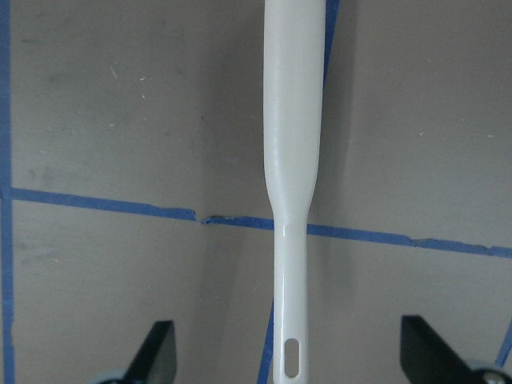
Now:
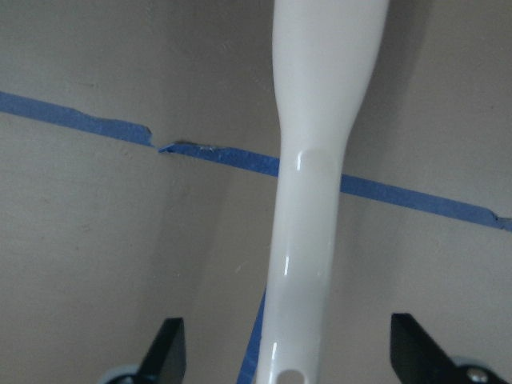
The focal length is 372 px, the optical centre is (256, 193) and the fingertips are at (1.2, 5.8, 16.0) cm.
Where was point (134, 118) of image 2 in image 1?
[185, 206]
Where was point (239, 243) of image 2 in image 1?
[253, 273]
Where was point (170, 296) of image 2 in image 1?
[212, 312]
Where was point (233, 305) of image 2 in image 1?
[253, 313]
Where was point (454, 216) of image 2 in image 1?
[384, 242]
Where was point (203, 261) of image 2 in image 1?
[232, 287]
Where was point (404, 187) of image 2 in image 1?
[351, 228]
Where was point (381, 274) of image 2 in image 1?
[345, 283]
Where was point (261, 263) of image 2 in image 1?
[268, 284]
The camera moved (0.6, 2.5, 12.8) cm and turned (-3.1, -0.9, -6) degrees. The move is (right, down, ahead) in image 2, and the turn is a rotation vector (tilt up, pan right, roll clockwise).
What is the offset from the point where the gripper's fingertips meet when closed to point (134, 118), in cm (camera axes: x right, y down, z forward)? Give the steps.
Same point in image 1: (185, 206)
Lens distortion: small
Corrected for the turn = (185, 206) rotated by (3.1, 0.9, 6) degrees = (191, 179)
Disparity in y = 179 - 118 = 61 px
Pixels from centre = 179 - 193 = -14 px
Depth = (focal length * move down - pixels from centre * move ahead) / disparity = (372 * 2.5 - (-14) * 12.8) / 61 = (930 - (-179.2)) / 61 = 1109.2 / 61 = 18.2 cm
Right of the camera = (x - centre x) * depth / focal length = (134 - 256) * 18.2 / 372 = -6.0 cm
Down from the camera = (y - centre y) * depth / focal length = (118 - 193) * 18.2 / 372 = -3.7 cm
Offset = (right, down, depth) - fingertips = (-6.0, -3.7, 18.2) - (1.2, 5.8, 16.0) = (-7.2, -9.5, 2.2) cm
Between the fingers? no
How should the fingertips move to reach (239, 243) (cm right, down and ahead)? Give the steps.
Same point in image 1: (253, 273)
Lens distortion: small, but the parallax is too slight for a reliable depth
Depth by eye ~ 21.0 cm
Right of the camera = (x - centre x) * depth / focal length = (239 - 256) * 21.0 / 372 = -1.0 cm
Down from the camera = (y - centre y) * depth / focal length = (243 - 193) * 21.0 / 372 = 2.8 cm
Offset = (right, down, depth) - fingertips = (-1.0, 2.8, 21.0) - (1.2, 5.8, 16.0) = (-2.2, -3.0, 5.0) cm
Between the fingers? no
